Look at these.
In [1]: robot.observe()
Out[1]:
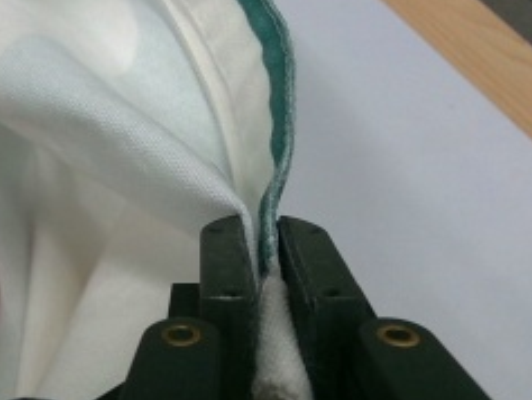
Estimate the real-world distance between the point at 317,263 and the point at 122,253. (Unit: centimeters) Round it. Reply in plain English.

Estimated: 13 cm.

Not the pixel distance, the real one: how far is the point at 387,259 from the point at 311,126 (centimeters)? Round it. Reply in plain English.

roughly 8 cm

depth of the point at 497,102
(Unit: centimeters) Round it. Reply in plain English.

34 cm or so.

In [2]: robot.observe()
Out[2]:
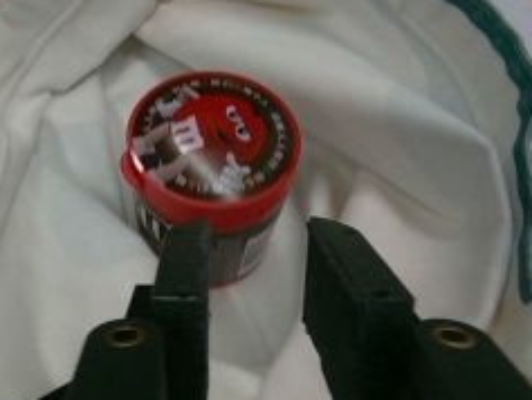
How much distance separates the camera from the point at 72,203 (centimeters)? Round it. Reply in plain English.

Depth: 20 cm.

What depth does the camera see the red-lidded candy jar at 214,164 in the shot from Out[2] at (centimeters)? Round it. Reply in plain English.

The camera is 17 cm from the red-lidded candy jar at 214,164 in the shot from Out[2].

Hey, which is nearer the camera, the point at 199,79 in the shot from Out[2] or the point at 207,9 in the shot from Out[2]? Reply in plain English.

The closer one is the point at 199,79 in the shot from Out[2].

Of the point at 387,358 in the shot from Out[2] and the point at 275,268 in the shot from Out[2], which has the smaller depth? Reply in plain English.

Closer: the point at 387,358 in the shot from Out[2]

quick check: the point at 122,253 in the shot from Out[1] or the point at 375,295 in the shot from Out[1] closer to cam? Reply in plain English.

The point at 122,253 in the shot from Out[1] is nearer the lens.

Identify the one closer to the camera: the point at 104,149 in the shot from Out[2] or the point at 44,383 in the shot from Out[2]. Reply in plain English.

The point at 44,383 in the shot from Out[2] is closer to the camera.

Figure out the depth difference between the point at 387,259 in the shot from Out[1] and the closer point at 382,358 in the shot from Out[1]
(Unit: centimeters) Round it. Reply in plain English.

Approximately 18 cm.

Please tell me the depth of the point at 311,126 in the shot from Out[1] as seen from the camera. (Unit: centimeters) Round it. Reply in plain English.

27 cm or so.

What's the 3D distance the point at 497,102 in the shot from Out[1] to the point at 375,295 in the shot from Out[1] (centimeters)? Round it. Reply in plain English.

Estimated: 18 cm.

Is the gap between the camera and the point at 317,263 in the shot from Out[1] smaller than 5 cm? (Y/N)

N

